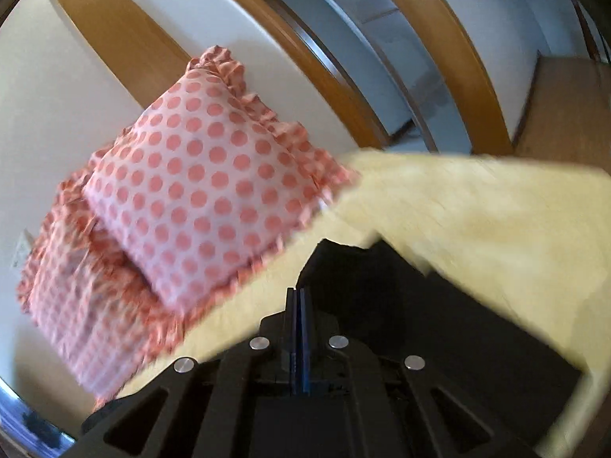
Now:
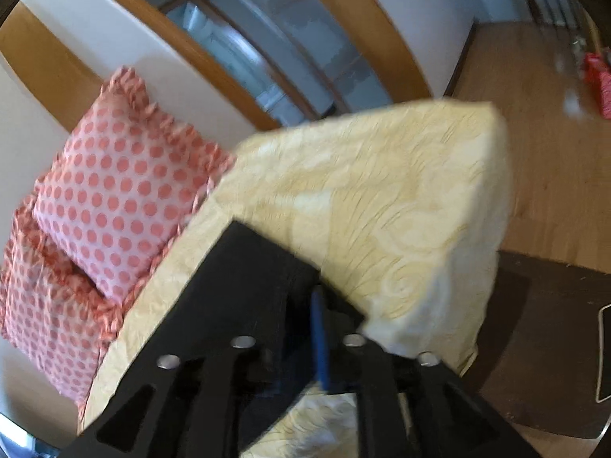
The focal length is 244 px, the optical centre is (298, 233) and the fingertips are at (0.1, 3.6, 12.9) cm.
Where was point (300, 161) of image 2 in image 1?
[478, 203]
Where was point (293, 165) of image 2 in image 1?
[470, 206]
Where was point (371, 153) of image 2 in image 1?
[577, 221]
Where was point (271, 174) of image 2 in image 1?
[439, 210]
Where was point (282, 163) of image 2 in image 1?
[450, 200]
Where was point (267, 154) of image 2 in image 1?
[417, 181]
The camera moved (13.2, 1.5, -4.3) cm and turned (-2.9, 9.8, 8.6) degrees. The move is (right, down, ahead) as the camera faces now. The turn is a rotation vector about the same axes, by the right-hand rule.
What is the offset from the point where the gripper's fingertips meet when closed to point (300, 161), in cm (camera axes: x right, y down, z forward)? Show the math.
In image 1: (478, 203)
Lens distortion: too large to triangulate
Depth ≈ 25.4 cm
Right of the camera ≈ 0.2 cm
Down from the camera ≈ -7.8 cm
Offset = (right, down, depth) − fingertips = (0.2, -7.8, 25.4) − (0.1, 3.6, 12.9) = (0.1, -11.4, 12.5) cm
Between the fingers? no
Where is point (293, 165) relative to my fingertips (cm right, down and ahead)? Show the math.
In image 1: (470, 206)
Lens distortion: too large to triangulate
Depth ≈ 25.9 cm
Right of the camera ≈ -0.5 cm
Down from the camera ≈ -7.5 cm
Offset = (right, down, depth) − fingertips = (-0.5, -7.5, 25.9) − (0.1, 3.6, 12.9) = (-0.6, -11.1, 13.0) cm
Between the fingers? no
